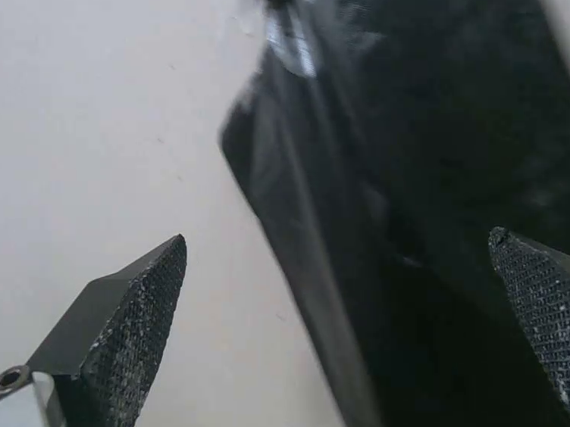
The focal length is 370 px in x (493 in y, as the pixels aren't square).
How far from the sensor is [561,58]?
0.733 feet

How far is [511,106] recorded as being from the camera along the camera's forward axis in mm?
242

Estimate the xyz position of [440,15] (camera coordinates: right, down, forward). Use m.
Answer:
(0.107, -0.103, 0.252)

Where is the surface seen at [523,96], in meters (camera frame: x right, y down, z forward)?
(0.159, -0.059, 0.237)

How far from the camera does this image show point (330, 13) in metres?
0.286

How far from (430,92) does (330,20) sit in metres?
0.087

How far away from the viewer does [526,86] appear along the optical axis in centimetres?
23.5

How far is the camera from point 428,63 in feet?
0.856

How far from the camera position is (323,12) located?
289 millimetres

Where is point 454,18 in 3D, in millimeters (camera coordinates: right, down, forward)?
(115, -99, 247)

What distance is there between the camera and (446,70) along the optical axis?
256 millimetres

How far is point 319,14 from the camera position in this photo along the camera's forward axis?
11.49 inches

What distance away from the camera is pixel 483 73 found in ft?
0.805
